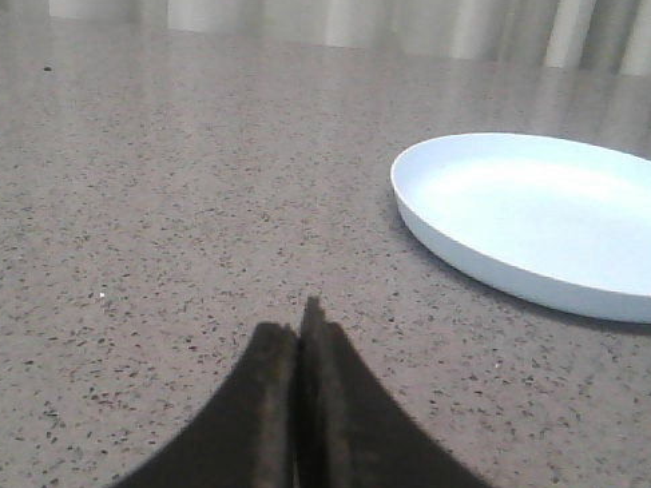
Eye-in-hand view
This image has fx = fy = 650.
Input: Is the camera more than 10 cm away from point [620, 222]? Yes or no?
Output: yes
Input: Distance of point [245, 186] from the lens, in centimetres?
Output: 35.9 cm
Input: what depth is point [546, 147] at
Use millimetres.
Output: 416 mm
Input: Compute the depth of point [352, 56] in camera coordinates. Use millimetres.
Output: 673 mm
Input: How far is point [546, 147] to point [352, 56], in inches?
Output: 12.2 in
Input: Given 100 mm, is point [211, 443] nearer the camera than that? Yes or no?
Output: yes
